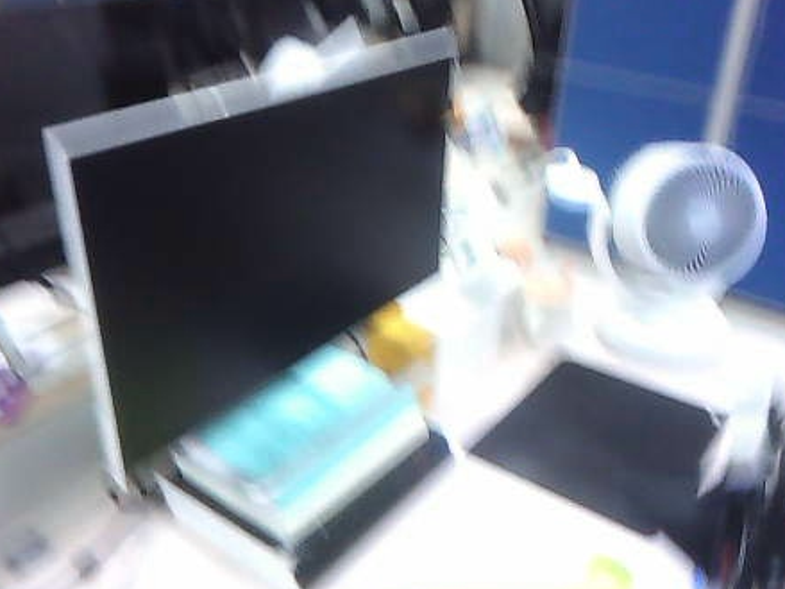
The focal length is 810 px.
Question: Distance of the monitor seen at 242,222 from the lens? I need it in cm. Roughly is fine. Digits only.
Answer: 76

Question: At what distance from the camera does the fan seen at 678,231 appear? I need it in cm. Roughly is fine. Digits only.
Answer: 119

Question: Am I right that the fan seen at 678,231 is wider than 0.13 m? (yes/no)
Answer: Yes

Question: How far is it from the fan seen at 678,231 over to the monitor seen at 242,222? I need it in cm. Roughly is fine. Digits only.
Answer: 70

